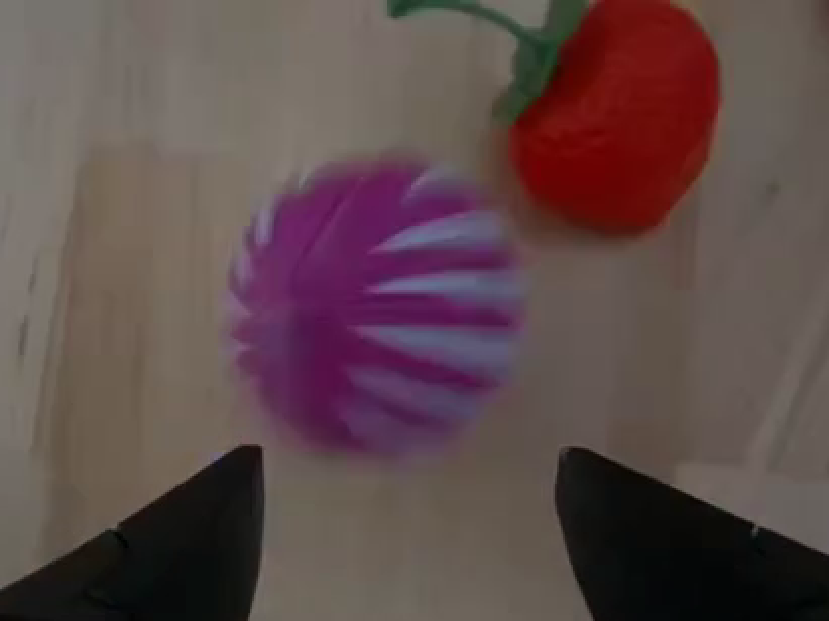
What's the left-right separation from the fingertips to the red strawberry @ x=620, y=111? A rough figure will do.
right: 4 centimetres

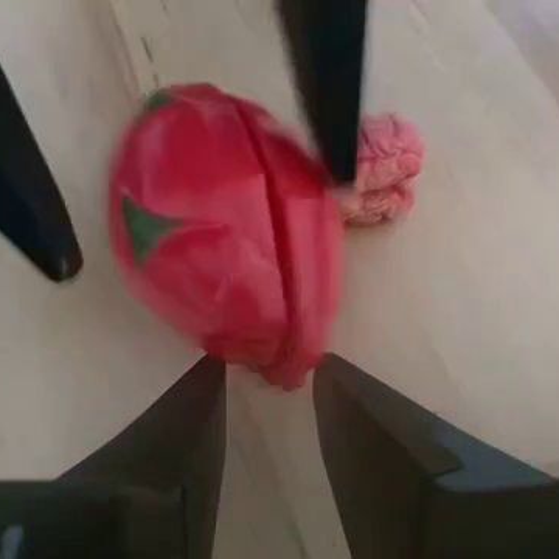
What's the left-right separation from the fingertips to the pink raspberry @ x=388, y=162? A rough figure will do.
right: 3 centimetres

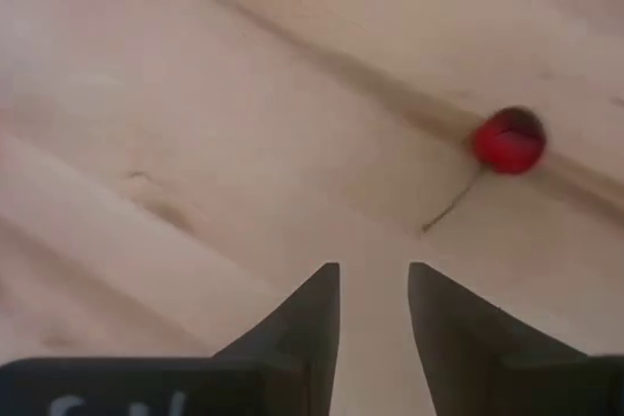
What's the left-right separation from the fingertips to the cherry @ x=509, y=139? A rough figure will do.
right: 5 centimetres

